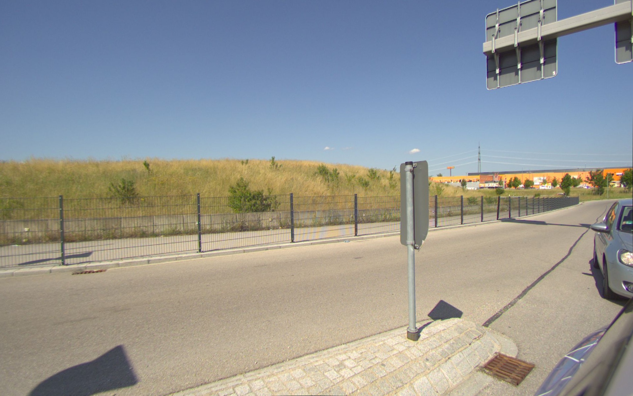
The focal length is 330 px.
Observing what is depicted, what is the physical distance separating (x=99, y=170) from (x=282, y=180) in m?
11.2

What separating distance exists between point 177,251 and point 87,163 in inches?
665

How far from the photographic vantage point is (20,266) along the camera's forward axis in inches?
241

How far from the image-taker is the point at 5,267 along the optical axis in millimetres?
5964

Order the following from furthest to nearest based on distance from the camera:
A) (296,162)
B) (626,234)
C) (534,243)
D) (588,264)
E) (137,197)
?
(296,162) > (137,197) > (534,243) > (588,264) > (626,234)

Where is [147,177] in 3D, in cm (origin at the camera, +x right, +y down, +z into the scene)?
(-933, -91, 1857)

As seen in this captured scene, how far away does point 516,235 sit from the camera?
11817 millimetres

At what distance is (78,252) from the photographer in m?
8.02

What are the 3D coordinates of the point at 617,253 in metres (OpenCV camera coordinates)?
(4.30, 0.80, 4.61)

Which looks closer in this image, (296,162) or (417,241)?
(417,241)

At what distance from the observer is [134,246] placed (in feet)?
29.5

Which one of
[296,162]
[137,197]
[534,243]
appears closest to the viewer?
[534,243]

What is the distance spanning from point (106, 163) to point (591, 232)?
89.1ft

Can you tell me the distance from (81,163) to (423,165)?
76.0 ft

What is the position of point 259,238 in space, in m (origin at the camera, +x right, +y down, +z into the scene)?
(-1.68, 1.37, 10.43)

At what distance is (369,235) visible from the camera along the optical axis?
34.5 feet

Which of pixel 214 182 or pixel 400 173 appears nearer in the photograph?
pixel 214 182

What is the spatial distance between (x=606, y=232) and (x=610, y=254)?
1.09m

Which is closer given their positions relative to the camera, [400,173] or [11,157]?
[11,157]

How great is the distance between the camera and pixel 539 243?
394 inches

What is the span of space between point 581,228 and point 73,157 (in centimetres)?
3058

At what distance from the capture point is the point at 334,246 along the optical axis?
8816mm

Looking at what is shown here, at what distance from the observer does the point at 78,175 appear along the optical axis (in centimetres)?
1670
